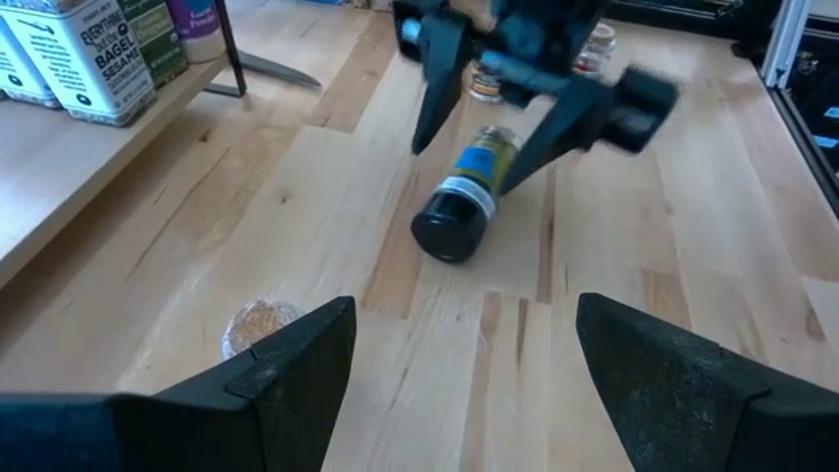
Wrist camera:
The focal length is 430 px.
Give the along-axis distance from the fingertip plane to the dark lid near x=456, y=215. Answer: 15.0 cm.
